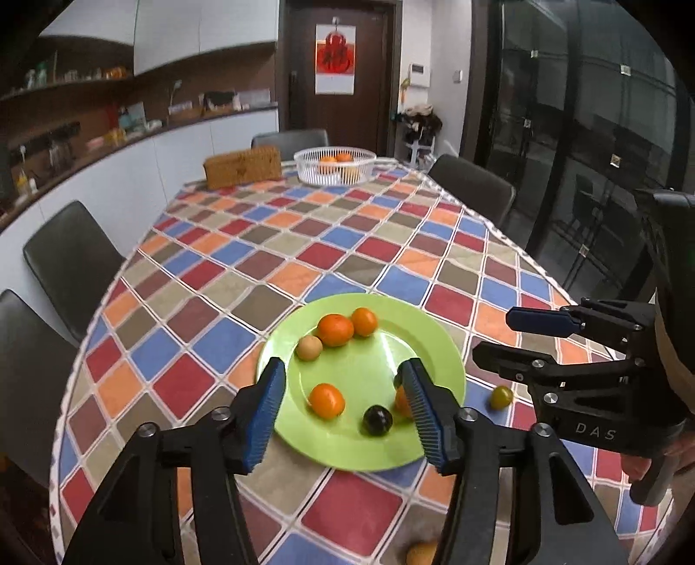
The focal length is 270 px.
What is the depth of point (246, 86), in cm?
143.0
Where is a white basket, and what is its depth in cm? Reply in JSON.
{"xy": [317, 173], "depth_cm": 73.1}
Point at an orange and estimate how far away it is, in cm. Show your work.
Location: (334, 330)
Endpoints: (316, 330), (354, 330)
Apparent size = 354 − 316 = 38 px
Actual size ≈ 4.2 cm
Distance = focal length × actual size ÷ apparent size = 270 × 4.2 ÷ 38 = 29.8 cm
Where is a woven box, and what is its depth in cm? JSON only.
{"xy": [249, 165], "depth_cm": 74.6}
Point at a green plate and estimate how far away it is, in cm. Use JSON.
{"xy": [363, 367], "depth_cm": 28.7}
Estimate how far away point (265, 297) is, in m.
0.377
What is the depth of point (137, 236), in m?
1.195
